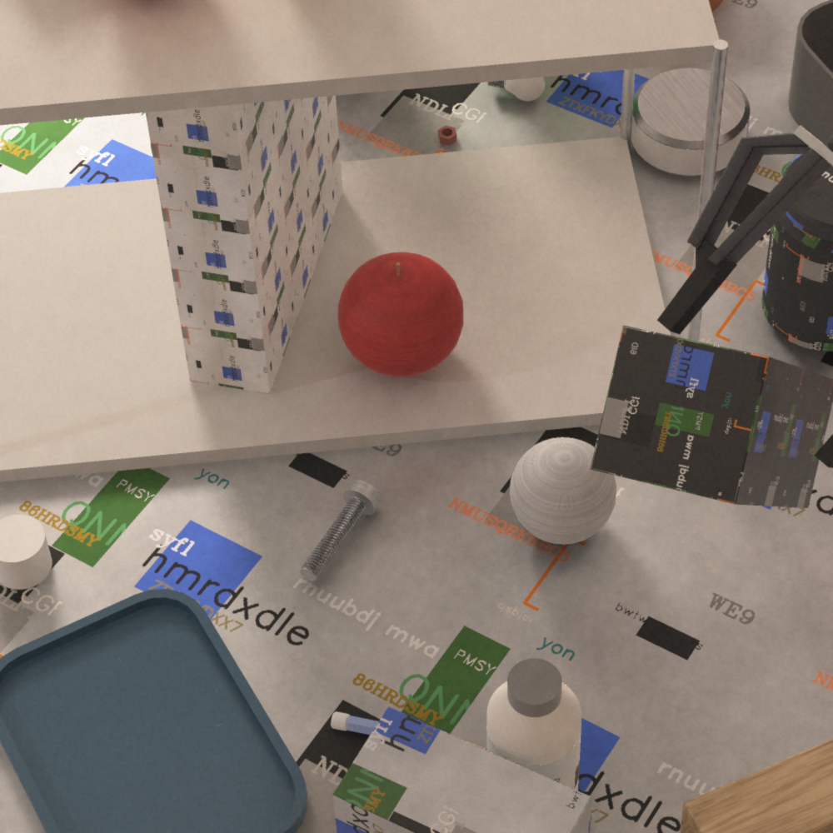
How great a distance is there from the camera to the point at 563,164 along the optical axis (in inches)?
64.46

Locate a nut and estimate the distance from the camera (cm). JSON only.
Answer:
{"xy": [447, 138], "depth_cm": 166.6}

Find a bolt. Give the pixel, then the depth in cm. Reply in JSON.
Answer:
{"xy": [355, 506], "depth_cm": 144.2}

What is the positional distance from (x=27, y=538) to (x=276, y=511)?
0.523ft

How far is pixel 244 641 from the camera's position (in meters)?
1.397

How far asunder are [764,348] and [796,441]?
34.2 cm

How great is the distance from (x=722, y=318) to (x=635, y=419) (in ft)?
1.492

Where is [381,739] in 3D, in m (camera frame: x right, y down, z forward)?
(-0.020, 0.178, 1.256)

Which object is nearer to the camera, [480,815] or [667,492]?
[480,815]

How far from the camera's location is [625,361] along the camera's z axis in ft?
3.674

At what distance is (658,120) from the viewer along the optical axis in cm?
163.0

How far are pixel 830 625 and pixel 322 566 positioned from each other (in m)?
0.315

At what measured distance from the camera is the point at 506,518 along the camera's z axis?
1452 mm

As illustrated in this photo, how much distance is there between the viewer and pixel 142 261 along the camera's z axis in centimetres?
158.9

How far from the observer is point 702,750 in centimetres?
133.8

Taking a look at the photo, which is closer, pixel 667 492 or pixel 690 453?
pixel 690 453

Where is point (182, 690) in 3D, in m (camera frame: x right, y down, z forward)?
(-0.142, 0.166, 1.372)

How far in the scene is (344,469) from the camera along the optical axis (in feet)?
4.859
